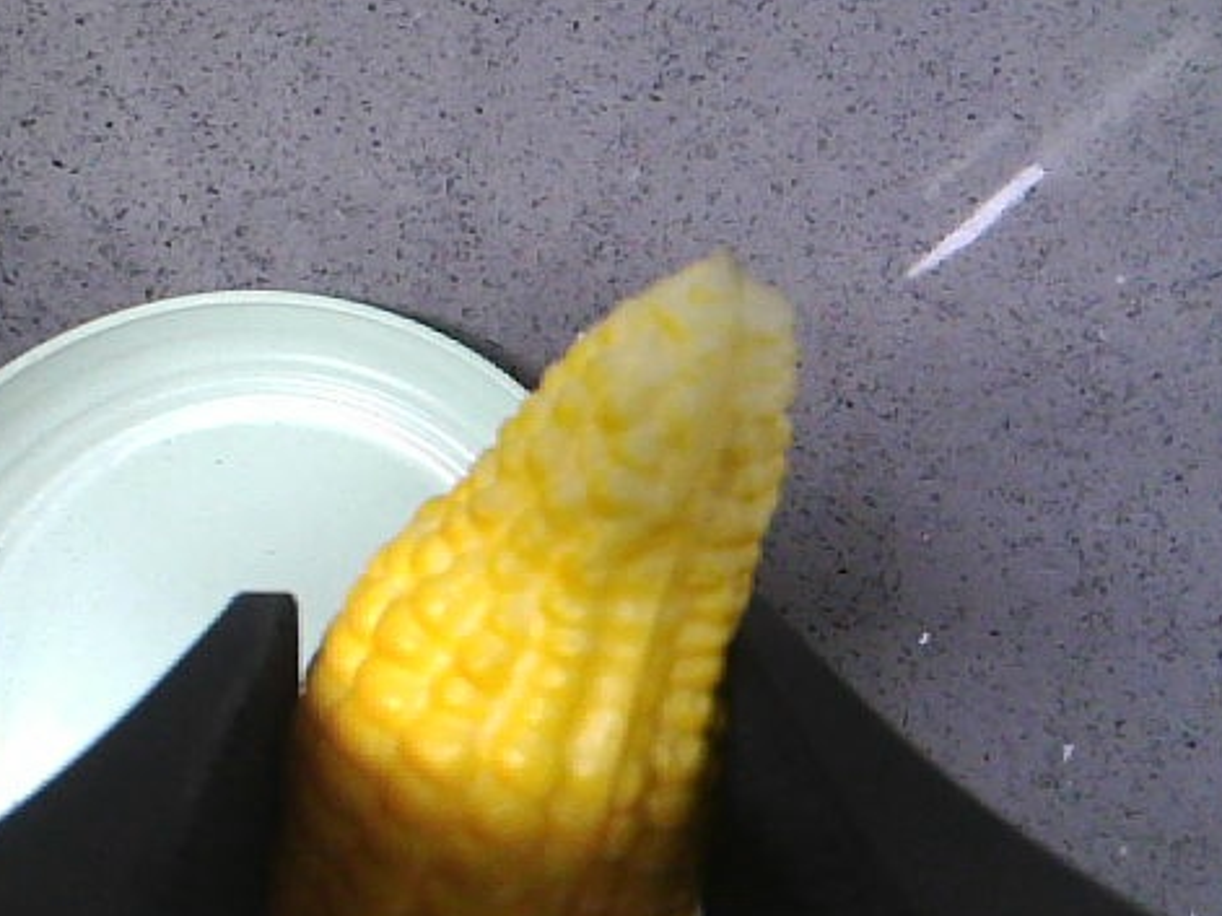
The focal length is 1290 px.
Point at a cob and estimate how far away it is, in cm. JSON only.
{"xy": [507, 738], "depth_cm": 9.4}
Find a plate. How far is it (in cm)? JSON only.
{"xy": [201, 447], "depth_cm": 32.9}
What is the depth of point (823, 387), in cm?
36.4
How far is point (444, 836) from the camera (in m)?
0.09
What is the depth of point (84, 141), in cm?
35.7
